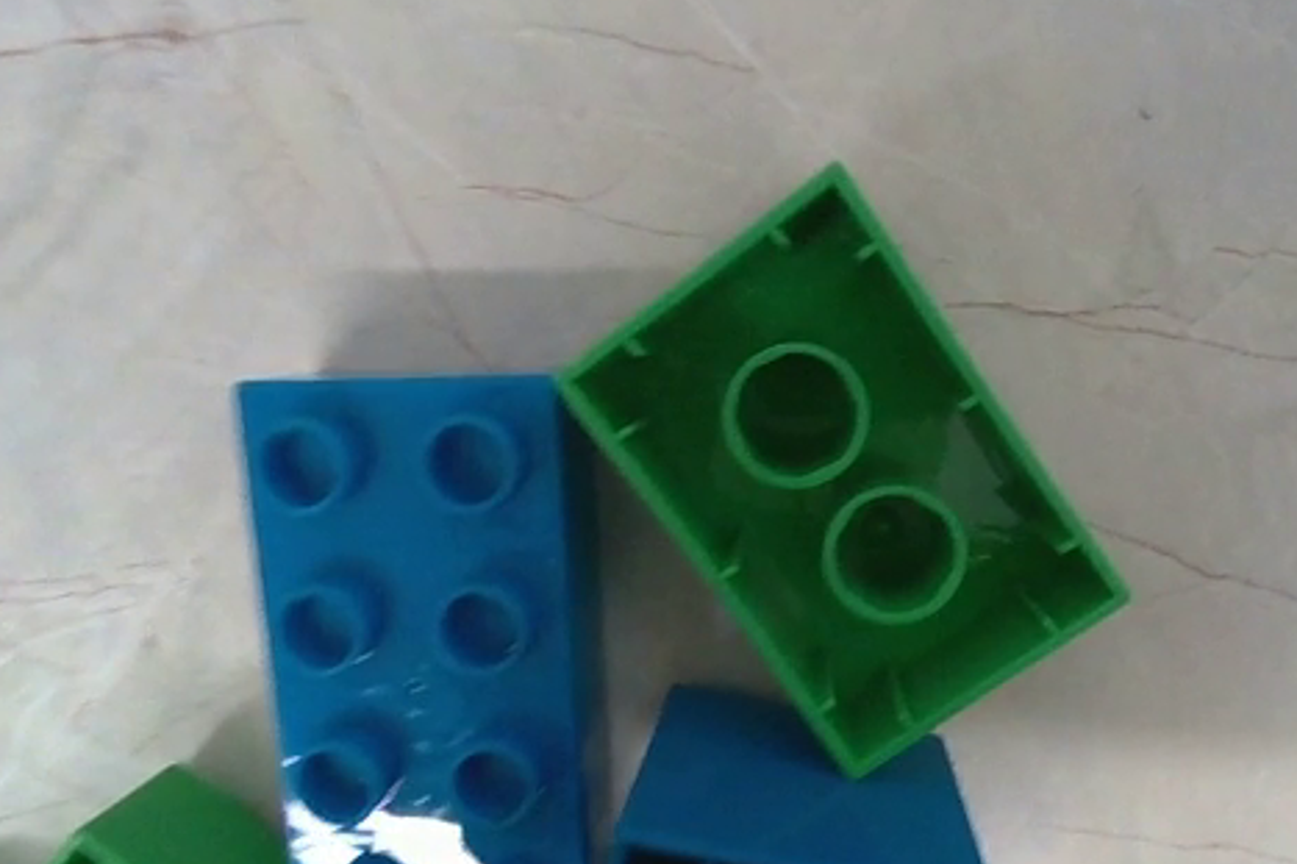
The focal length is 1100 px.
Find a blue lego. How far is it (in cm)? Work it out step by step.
Position in the image: (420, 507)
Edge pixels: (277, 682), (599, 671)
Size in pixels = sqrt((599 - 277)^2 + (682 - 671)^2) = 322 px
Physical size ≈ 3.3 cm
Distance from the camera = focal length * physical size / size in pixels = 1100 * 3.3 / 322 = 11.3 cm
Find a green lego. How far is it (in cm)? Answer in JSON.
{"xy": [792, 409], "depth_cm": 10.6}
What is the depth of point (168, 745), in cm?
13.5
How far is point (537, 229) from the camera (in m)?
0.118
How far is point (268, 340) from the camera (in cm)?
12.3
